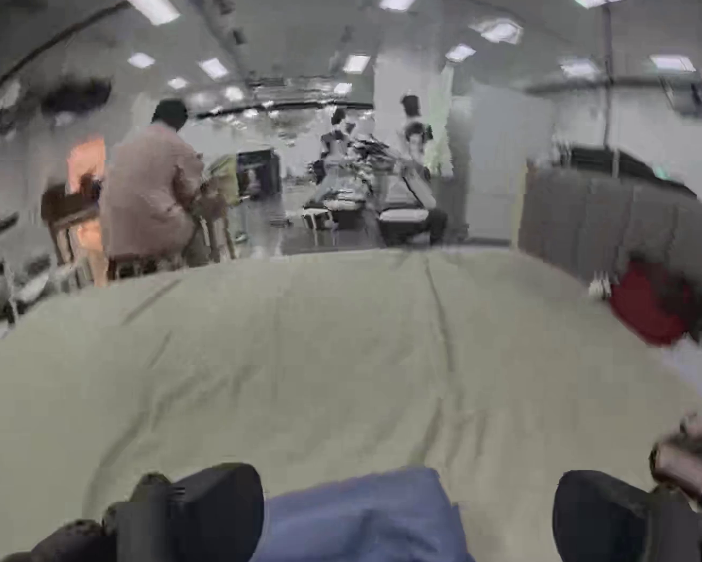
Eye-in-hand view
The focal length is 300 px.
Who's farther from the camera here, point x=629, y=248 or point x=582, y=258? Point x=582, y=258.
camera to point x=487, y=94 distance pls
In centimeters, please. No need to be exact. 256 cm.
Depth check: is point x=600, y=395 in front of point x=615, y=421 from the camera's point of view? Return a boolean. False
How far off is point x=512, y=467 from whoever took this picture? In centimeters, please. No need to be exact. 24 cm.
How much distance lies between point x=512, y=467 and point x=487, y=94, point to point? In centimeters, please. No need to be exact. 336 cm.
Has point x=237, y=354 got more than 100 cm of space between it and the camera? Return a boolean. False
Not the pixel distance, the real one: how far is point x=615, y=421 from point x=237, y=354? In centimeters, please. No need to be exact. 57 cm.
